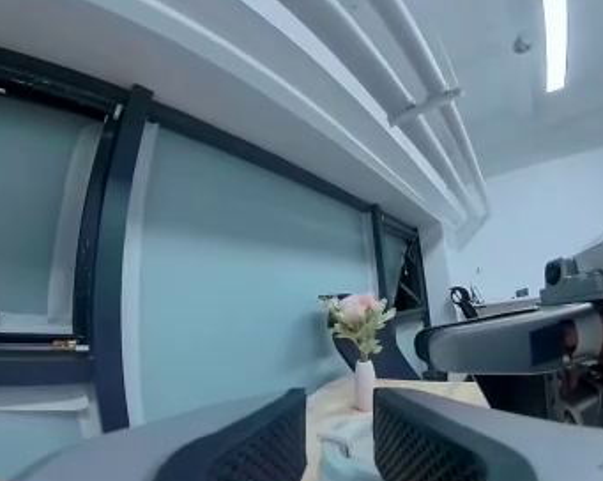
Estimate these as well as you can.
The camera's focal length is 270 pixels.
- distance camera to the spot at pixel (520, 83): 218 centimeters
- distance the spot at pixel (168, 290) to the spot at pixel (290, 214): 75 centimeters
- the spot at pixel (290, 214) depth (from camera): 145 centimeters
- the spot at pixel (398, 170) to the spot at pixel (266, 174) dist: 104 centimeters
